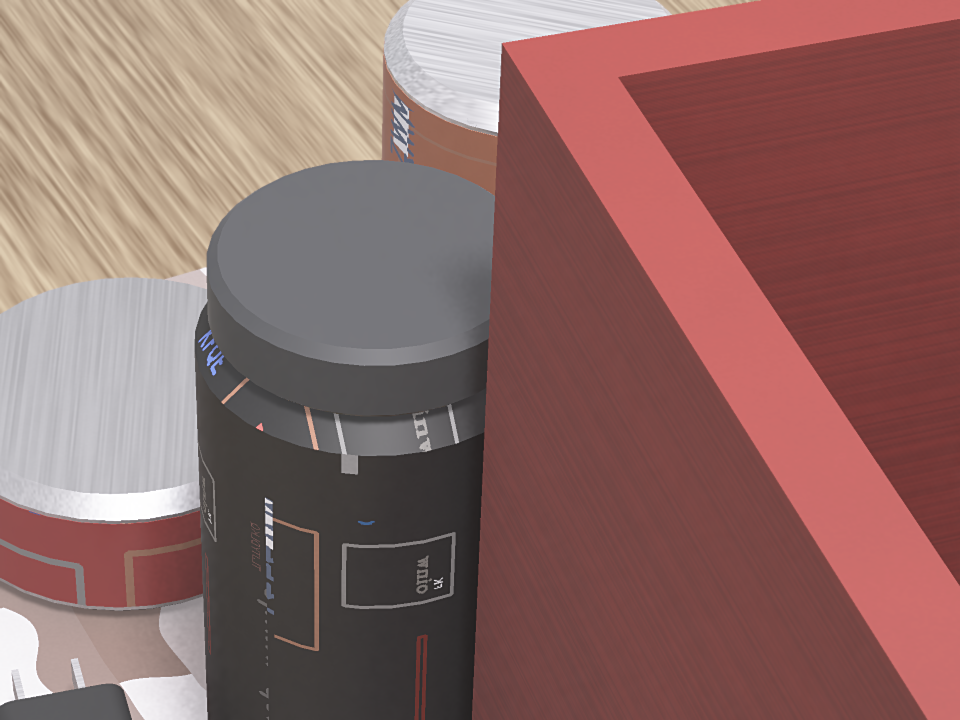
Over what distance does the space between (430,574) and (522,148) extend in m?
0.107

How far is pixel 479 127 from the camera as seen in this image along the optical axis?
62.1cm

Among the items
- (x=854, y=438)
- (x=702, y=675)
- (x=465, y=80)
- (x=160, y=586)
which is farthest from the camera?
(x=160, y=586)

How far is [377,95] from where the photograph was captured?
193.8 cm

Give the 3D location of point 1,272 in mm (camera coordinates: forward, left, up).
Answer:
(1782, 283, 52)

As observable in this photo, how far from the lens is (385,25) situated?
78.82 inches

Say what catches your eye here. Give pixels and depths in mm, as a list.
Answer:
- jar [344,444]: 519 mm

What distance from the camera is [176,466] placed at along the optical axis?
2.171 ft

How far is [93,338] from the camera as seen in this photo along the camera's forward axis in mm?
695

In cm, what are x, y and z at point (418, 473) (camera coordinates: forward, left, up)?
(52.3, 1.1, -2.0)

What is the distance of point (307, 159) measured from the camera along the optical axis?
1.881m

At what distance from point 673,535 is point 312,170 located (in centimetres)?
14.7

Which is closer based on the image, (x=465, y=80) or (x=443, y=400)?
(x=443, y=400)

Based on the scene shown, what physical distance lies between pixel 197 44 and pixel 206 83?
0.046 metres

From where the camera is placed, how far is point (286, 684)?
55.9 centimetres

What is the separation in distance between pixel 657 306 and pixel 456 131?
214 millimetres

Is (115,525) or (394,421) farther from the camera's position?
(115,525)

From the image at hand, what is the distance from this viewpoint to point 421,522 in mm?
531
